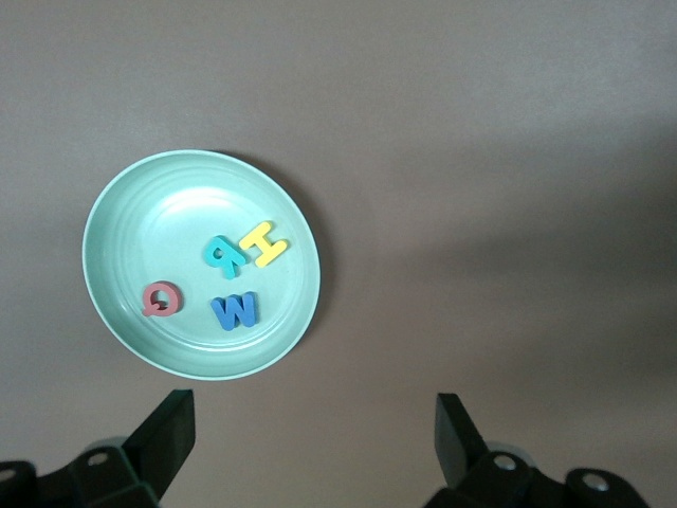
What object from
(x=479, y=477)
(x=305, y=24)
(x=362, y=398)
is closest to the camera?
(x=479, y=477)

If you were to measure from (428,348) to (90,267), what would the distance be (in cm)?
30.4

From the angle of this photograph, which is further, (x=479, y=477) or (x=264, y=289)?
(x=264, y=289)

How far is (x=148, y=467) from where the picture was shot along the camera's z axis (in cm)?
11.6

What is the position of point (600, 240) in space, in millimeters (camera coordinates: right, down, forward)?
(225, -15, 354)

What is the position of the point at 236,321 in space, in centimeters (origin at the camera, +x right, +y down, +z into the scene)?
(-9.4, 5.6, 36.7)

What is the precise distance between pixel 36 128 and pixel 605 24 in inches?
18.10

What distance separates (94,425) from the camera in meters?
0.410

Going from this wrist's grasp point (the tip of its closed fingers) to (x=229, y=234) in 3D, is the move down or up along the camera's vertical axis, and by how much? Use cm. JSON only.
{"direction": "up", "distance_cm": 8.3}

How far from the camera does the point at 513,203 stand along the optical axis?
1.136 ft

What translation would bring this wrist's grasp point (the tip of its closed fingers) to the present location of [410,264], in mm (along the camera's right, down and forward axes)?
(71, -57, 197)

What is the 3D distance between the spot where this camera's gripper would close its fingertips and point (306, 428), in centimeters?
26.6

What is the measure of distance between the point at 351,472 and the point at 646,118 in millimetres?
418

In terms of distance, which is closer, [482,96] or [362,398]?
[482,96]

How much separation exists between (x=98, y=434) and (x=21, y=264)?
0.606ft

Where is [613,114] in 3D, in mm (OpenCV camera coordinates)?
(218, -116, 327)

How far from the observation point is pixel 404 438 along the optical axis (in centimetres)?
40.8

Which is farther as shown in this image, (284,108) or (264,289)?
(264,289)

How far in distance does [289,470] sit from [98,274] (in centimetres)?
26.5

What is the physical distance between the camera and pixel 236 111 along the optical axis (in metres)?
0.330

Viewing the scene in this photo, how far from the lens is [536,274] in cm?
36.2

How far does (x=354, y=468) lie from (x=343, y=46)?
393mm

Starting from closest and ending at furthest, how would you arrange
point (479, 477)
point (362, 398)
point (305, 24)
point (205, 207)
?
point (479, 477) → point (305, 24) → point (205, 207) → point (362, 398)

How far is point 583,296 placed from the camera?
14.46 inches

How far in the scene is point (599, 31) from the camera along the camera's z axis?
1.022 ft

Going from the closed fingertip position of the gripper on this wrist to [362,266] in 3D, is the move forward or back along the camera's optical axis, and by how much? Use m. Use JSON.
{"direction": "forward", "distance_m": 0.198}

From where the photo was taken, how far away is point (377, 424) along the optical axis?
0.404 metres
